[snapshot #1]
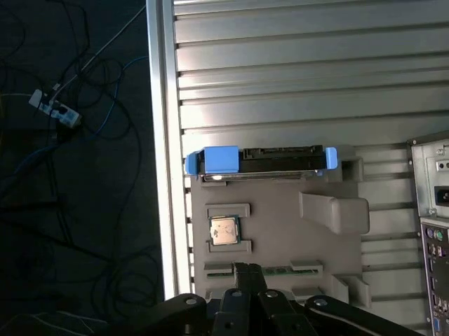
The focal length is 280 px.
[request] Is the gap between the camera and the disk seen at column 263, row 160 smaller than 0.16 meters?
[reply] No.
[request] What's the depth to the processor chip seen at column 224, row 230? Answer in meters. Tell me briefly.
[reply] 0.4 meters, roughly.
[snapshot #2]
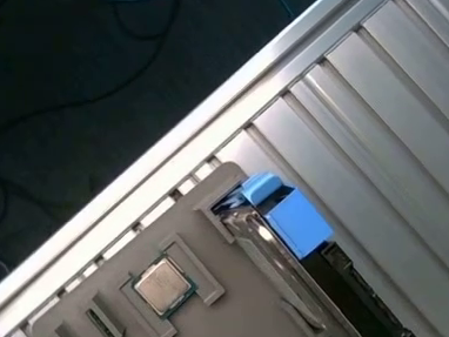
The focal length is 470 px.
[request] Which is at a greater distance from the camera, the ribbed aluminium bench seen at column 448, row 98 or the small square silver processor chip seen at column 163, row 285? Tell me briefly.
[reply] The ribbed aluminium bench, by depth.
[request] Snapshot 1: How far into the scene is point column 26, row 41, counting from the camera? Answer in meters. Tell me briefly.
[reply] Around 1.2 meters.
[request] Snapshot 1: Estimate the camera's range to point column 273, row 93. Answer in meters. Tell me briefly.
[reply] Roughly 0.4 meters.
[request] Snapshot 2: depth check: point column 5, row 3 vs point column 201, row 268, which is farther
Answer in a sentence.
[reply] My answer is point column 5, row 3.
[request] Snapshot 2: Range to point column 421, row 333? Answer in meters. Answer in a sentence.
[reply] Point column 421, row 333 sits about 0.4 meters away.
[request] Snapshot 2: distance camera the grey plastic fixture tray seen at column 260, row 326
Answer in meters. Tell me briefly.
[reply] Close to 0.4 meters.
